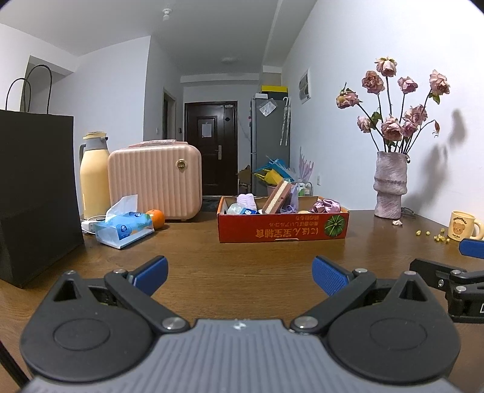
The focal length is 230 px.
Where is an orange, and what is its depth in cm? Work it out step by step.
Location: (157, 218)
Edge pixels: (152, 209), (162, 228)
Span in pixels = sqrt((162 - 152)^2 + (228 - 209)^2) = 21 px
Real span: about 6.0 cm
Distance from the camera = focal length * real span / span in pixels = 230 * 6.0 / 21 = 65.7 cm
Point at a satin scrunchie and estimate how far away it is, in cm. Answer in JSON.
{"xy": [327, 206], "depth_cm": 57.4}
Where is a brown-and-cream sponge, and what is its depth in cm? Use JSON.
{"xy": [277, 198], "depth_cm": 55.8}
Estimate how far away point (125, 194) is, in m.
0.648
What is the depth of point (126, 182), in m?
0.642
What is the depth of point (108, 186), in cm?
68.1
